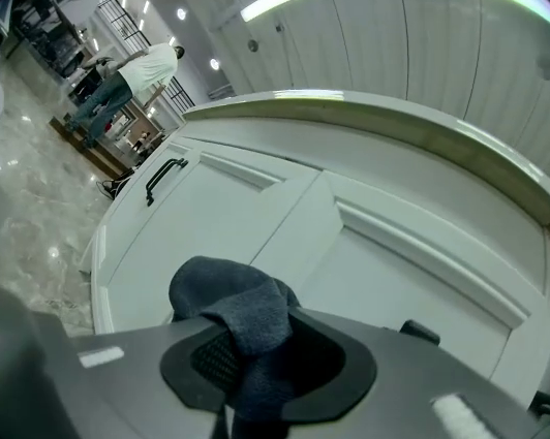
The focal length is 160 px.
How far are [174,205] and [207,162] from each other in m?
0.10

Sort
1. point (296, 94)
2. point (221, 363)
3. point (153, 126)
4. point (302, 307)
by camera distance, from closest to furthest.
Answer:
point (221, 363) → point (302, 307) → point (296, 94) → point (153, 126)

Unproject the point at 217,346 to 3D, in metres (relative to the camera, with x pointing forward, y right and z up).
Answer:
(0.060, -0.029, -0.063)

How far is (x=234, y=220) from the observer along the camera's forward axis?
167 mm

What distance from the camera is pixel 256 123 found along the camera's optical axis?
27.6 cm

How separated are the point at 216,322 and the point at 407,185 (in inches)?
7.40

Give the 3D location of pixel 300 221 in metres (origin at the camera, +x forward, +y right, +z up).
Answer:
(0.137, 0.023, -0.002)

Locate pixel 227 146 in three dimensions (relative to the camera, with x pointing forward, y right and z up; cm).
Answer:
(26.6, -8.5, 13.5)

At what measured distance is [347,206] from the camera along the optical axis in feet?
0.42

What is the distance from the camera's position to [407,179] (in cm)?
12.3

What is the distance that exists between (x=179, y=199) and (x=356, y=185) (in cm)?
25.5

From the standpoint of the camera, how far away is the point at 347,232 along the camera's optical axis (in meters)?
0.12

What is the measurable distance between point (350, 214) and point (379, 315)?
8.0cm

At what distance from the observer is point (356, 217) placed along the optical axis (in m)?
0.12

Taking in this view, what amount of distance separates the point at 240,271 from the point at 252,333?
4.1 cm

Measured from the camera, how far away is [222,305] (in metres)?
0.08

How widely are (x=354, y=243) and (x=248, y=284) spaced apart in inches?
3.35

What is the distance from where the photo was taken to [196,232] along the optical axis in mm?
179

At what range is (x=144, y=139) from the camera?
447.5 centimetres

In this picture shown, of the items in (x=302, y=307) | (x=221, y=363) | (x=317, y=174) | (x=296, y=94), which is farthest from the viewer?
(x=296, y=94)

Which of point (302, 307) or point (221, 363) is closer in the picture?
point (221, 363)

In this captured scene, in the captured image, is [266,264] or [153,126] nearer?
[266,264]

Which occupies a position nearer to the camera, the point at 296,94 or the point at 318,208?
the point at 318,208
